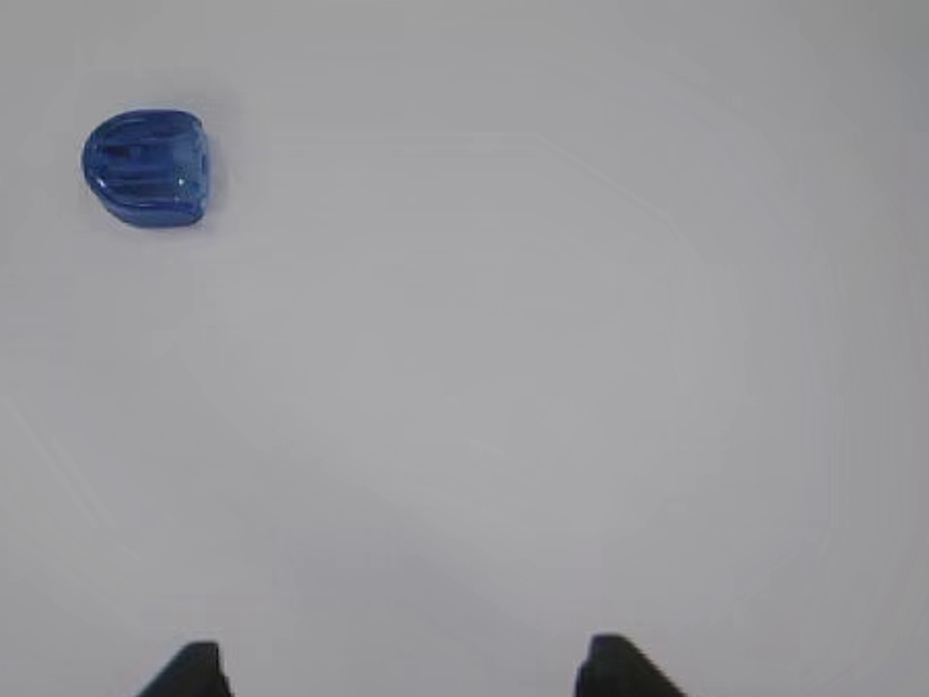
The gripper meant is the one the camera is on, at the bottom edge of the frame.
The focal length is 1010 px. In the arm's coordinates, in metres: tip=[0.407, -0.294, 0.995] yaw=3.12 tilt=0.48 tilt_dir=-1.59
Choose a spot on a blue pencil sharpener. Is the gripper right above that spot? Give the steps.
Blue pencil sharpener: at (151, 170)
Spot straight below the gripper: (387, 566)
Error right in the image ≈ -0.079 m
Error up in the image ≈ 0.132 m
Image right, in the arm's axes = (cos(yaw), sin(yaw)) = (cos(3.12), sin(3.12)) = (-1.000, 0.022)
Image up, in the arm's axes = (-sin(yaw), cos(yaw)) = (-0.022, -1.000)
Move = error right · image right + error up · image up = -0.079 · (-1.000, 0.022) + 0.132 · (-0.022, -1.000) = (0.076, -0.134) m
New position = tip + move = (0.407, -0.294) + (0.076, -0.134) = (0.483, -0.428) m
Length of the move = √(0.076² + (-0.134)²) = 0.154 m
Lined up (within 0.02 m)? 0.154 ≥ 0.02, so no
